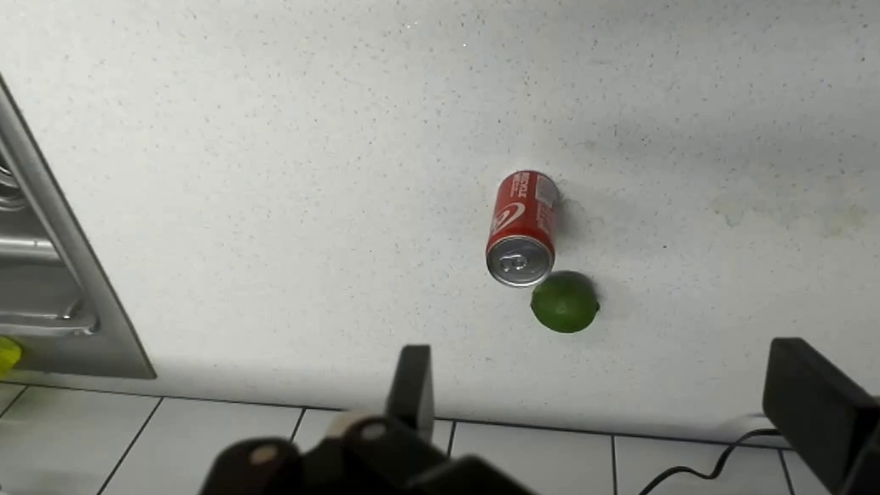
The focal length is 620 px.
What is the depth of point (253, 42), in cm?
51.5
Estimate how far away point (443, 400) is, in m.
0.795
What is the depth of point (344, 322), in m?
0.724
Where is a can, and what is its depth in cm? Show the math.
Position in the image: (520, 250)
Edges: (492, 226), (552, 231)
Apparent size = sqrt((552 - 492)**2 + (231 - 226)**2) = 60 px
Real size ~ 4.9 cm
Depth = focal length * real size / apparent size = 620 * 4.9 / 60 = 50.6 cm
